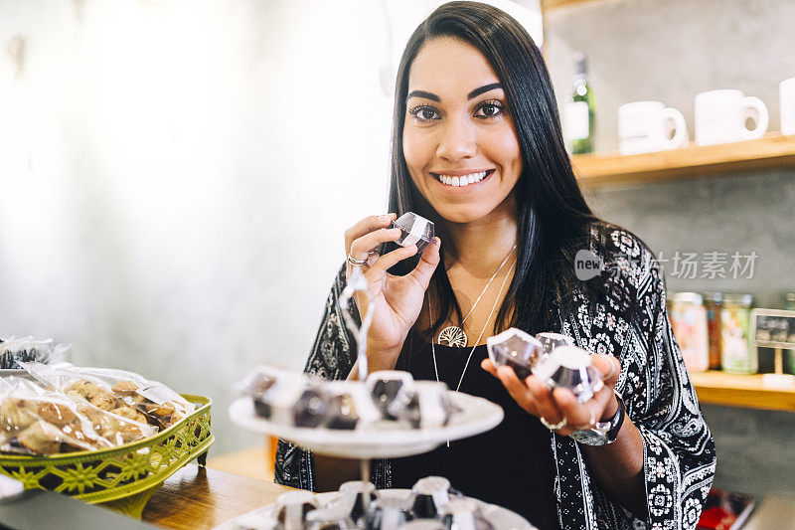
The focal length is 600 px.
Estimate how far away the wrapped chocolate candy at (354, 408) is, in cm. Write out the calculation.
Opposite edges: (330, 418), (381, 418)
Physical size: about 3.9 cm
Size in pixels = 381 - 330 = 51 px
Depth = focal length * physical size / size in pixels = 600 * 3.9 / 51 = 45.9 cm
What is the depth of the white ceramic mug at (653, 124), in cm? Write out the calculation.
Opposite edges: (617, 128), (686, 128)
Physical size: about 19.6 cm
Size in pixels = 686 - 617 = 69 px
Depth = focal length * physical size / size in pixels = 600 * 19.6 / 69 = 170.4 cm
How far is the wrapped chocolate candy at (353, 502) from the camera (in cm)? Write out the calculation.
Opposite edges: (360, 480), (361, 524)
Physical size: about 4.1 cm
Size in pixels = sqrt((361 - 360)^2 + (524 - 480)^2) = 44 px
Depth = focal length * physical size / size in pixels = 600 * 4.1 / 44 = 55.9 cm
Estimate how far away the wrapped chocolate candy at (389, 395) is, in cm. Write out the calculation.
Opposite edges: (390, 370), (390, 419)
Physical size: about 4.0 cm
Size in pixels = 419 - 370 = 49 px
Depth = focal length * physical size / size in pixels = 600 * 4.0 / 49 = 49.0 cm
